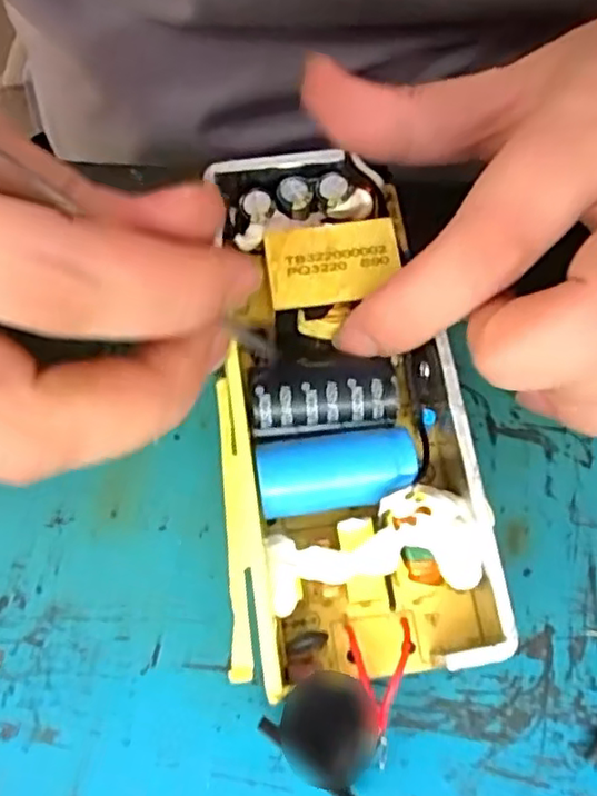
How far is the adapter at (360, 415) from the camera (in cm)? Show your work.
Edge pixels: (293, 152), (380, 678)
Physical span ≈ 13.3 cm
Span in pixels = √((380 - 293)² + (678 - 152)²) = 533 px
Focal length ≈ 730 px
Depth = focal length × physical span / span in pixels = 730 × 13.3 / 533 = 18.2 cm
